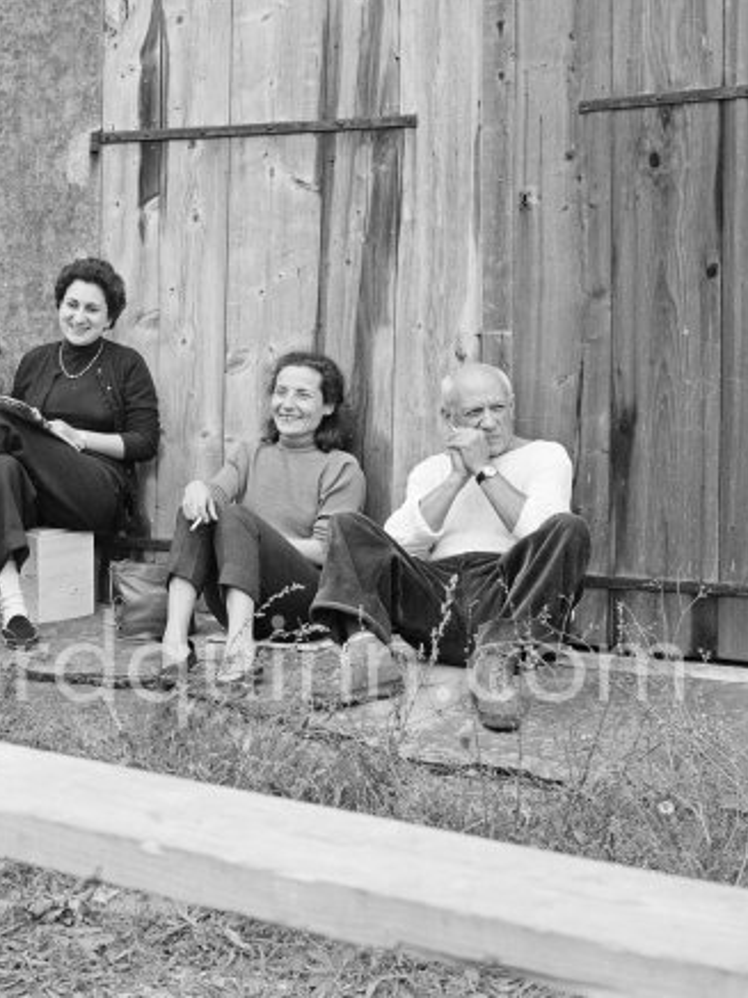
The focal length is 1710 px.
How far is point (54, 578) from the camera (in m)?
5.789
